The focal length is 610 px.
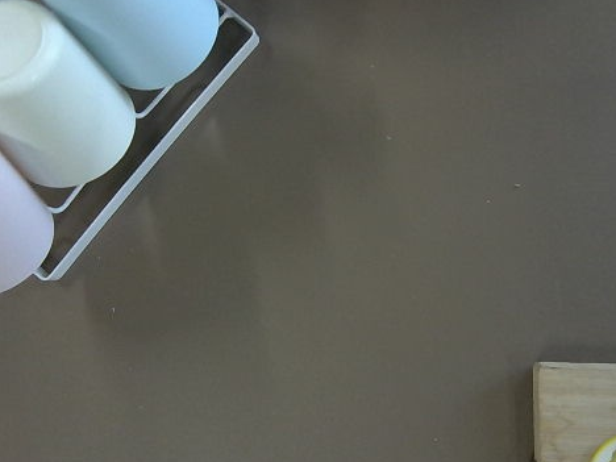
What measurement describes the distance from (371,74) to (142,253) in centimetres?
20.0

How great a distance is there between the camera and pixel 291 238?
414 millimetres

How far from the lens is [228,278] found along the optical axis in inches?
16.44

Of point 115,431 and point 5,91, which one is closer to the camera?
point 5,91

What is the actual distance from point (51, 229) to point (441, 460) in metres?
0.274

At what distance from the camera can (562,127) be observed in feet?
1.294

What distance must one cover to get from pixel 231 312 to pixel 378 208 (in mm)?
121

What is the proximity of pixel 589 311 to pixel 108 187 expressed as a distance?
33.1cm

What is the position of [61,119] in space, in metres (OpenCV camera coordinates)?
(-0.119, -0.054, 0.301)

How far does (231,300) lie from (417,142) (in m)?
0.164

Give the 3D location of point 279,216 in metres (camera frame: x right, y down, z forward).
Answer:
(-0.019, -0.010, 0.416)

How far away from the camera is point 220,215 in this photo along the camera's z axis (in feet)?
1.384

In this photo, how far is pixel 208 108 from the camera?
429 millimetres

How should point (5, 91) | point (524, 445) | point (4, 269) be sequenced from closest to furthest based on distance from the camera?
point (5, 91), point (4, 269), point (524, 445)

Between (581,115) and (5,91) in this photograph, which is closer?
(5,91)

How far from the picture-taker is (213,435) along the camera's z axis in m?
0.411

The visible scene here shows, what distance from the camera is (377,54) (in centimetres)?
41.6

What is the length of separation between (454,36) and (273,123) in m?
0.138

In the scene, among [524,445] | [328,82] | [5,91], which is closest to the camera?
[5,91]

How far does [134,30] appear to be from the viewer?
303 millimetres

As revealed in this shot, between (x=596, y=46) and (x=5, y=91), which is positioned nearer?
(x=5, y=91)

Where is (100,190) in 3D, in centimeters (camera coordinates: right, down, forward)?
(-14.4, -2.9, 43.4)

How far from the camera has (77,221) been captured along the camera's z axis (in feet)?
1.431
